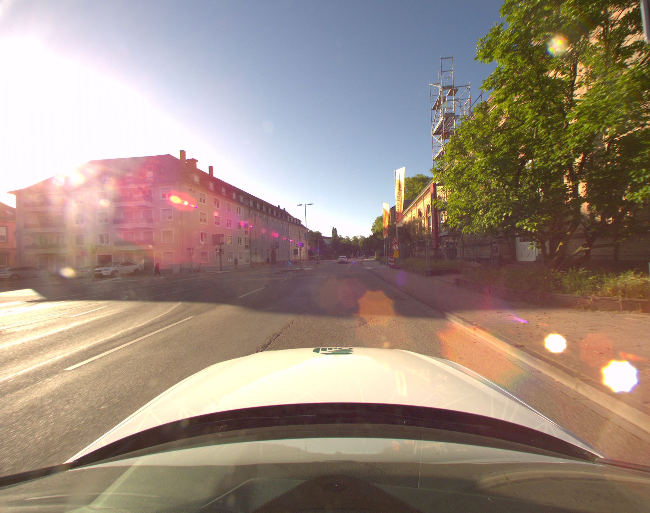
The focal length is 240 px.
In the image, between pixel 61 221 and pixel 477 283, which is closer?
pixel 477 283

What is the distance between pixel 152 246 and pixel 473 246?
3470 cm

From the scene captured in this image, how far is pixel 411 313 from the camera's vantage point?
6.42m

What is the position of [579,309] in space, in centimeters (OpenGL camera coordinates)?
(543, -117, -528)

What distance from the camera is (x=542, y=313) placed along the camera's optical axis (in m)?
5.24

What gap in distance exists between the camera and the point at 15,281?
88.5ft

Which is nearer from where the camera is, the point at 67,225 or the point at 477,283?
the point at 477,283

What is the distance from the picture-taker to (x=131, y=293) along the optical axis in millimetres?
11848

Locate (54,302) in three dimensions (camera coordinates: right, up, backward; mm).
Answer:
(-11644, -1975, -10288)

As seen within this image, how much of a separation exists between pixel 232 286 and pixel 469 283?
37.3 ft

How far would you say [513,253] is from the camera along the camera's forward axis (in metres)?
13.5

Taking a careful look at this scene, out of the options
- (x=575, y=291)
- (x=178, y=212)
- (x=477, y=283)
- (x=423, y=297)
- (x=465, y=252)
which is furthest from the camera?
(x=178, y=212)

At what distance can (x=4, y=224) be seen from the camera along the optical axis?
116ft

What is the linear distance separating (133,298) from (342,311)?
913 cm

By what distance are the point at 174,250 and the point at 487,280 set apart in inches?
1298

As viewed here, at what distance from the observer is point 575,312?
5.12 metres

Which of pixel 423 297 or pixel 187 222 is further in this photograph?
pixel 187 222

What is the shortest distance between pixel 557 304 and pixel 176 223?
34.8 metres

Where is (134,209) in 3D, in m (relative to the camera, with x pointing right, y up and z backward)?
(-24.66, 5.74, -30.66)

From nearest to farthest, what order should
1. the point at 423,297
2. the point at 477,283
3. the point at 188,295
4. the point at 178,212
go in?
the point at 423,297 → the point at 477,283 → the point at 188,295 → the point at 178,212

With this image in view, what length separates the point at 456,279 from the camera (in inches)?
403

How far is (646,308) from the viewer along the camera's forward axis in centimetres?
269

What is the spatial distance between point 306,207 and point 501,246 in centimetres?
2497
